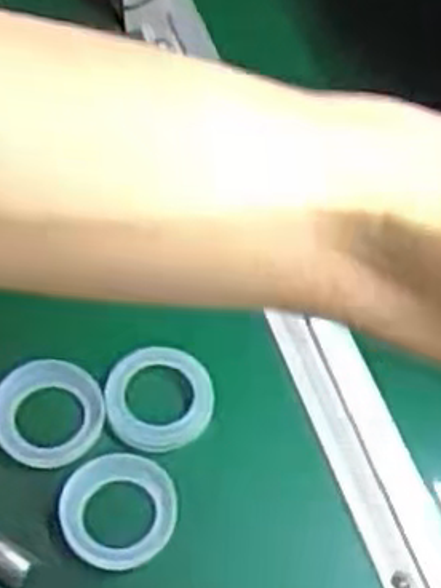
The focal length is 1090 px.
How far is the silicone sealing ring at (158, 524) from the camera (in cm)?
54.9
